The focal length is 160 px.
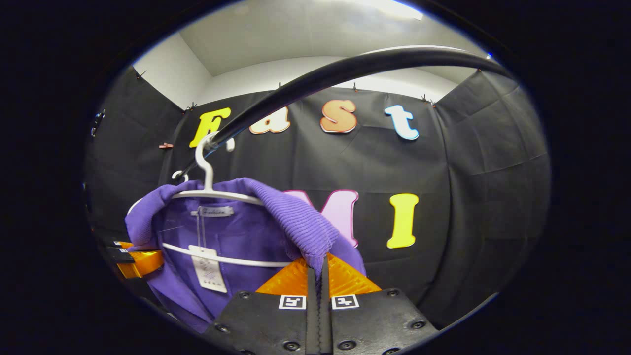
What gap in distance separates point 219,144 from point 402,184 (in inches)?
27.87

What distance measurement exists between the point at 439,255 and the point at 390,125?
844 mm

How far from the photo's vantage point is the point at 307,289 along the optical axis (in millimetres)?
75

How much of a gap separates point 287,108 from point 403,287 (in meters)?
1.253

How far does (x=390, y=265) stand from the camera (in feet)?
1.787

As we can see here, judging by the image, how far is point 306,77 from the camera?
0.079 metres

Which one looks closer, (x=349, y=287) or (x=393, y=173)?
(x=349, y=287)

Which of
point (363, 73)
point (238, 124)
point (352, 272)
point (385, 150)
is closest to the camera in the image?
point (363, 73)

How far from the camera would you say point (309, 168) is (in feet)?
2.273

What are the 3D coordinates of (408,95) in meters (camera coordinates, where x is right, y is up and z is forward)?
(0.676, 0.722, 0.861)

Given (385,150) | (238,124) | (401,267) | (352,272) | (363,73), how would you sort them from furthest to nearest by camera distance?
(385,150)
(401,267)
(238,124)
(352,272)
(363,73)

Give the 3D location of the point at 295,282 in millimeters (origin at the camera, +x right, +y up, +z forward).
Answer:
(-14, -76, 84)

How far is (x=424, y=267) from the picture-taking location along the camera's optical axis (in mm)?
527

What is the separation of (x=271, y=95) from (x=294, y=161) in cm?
61.4

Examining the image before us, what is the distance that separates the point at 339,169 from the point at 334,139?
17.9cm

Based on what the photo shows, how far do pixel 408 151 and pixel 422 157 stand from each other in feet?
0.297

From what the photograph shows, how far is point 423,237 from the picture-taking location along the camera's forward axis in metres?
0.569

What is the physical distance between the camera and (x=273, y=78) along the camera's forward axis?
3.300ft

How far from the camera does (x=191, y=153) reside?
0.734 meters

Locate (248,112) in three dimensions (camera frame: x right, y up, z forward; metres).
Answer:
(-0.060, 0.068, 0.116)

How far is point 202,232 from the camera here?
0.165 meters

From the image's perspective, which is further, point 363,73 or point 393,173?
point 393,173
